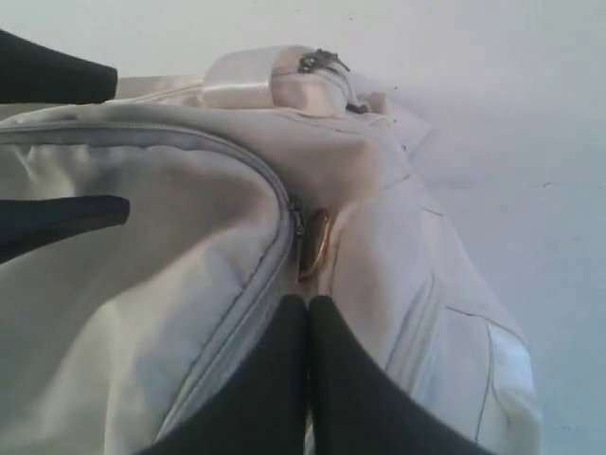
am i right that point 535,373 is further from camera than point 427,179

No

Camera distance of point 407,438? Use centimetres. Digits only.

6.1

Judging from the image, how far is point 535,373 from point 427,179? Use centimetres. Digits only.

13.2

Give me the range from the camera to point 290,438. Use centimetres. Digits only.

6.1

